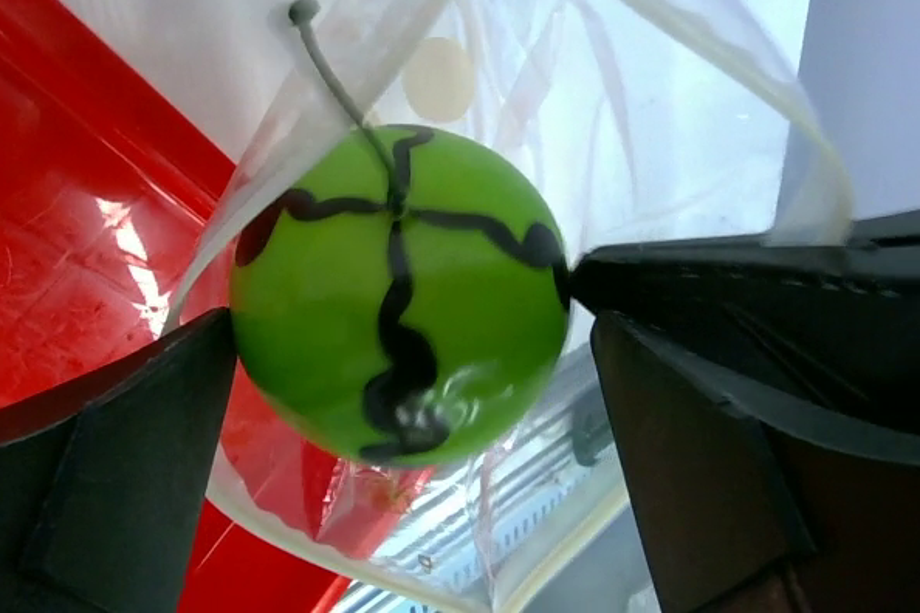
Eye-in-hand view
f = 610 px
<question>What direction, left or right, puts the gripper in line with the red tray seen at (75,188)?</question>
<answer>left</answer>
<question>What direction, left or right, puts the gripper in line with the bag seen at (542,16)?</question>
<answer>right</answer>
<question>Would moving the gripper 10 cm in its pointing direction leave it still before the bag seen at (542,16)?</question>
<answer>yes</answer>
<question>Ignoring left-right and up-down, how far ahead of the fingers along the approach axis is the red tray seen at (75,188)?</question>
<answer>8.9 cm</answer>
